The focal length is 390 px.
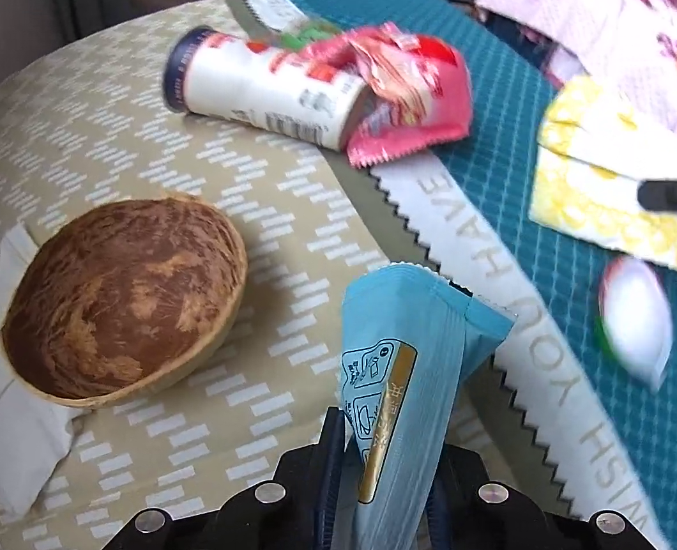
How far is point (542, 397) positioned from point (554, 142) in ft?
0.492

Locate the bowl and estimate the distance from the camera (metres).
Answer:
(124, 307), 0.157 metres

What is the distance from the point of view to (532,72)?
11.96 inches

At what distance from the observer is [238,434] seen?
0.136 m

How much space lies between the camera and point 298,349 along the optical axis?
156mm

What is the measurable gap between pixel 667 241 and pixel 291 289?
0.653 feet

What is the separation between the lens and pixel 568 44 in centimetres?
52.5

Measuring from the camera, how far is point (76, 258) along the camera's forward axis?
0.500ft

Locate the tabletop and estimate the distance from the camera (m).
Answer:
(210, 451), 0.132 m

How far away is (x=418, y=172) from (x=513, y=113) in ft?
0.401

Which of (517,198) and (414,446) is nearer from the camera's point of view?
(414,446)

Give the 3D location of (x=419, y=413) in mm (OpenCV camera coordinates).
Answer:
(20, 34, 91)

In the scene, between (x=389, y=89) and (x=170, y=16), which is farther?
(x=170, y=16)

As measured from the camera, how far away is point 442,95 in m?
0.182

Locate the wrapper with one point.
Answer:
(394, 419)

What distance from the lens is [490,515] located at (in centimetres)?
6.3

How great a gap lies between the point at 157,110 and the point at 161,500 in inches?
9.05

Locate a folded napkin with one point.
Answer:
(22,438)

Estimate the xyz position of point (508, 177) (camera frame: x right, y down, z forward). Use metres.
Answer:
(0.102, -0.062, 0.220)

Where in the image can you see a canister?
(261, 90)

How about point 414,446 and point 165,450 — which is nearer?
point 414,446

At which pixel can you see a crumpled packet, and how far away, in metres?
(413, 93), 0.178 metres

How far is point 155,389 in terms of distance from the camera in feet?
0.378
